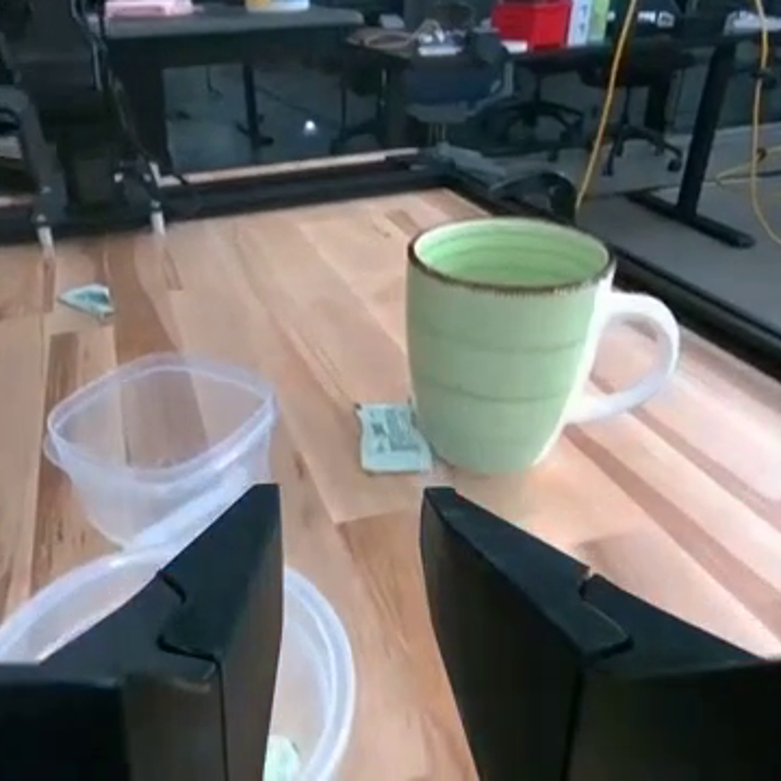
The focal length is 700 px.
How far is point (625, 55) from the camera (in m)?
2.834
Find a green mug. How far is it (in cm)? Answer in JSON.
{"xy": [515, 304], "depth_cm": 27.5}
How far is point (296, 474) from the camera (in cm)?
34.5
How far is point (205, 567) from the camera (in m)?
0.077
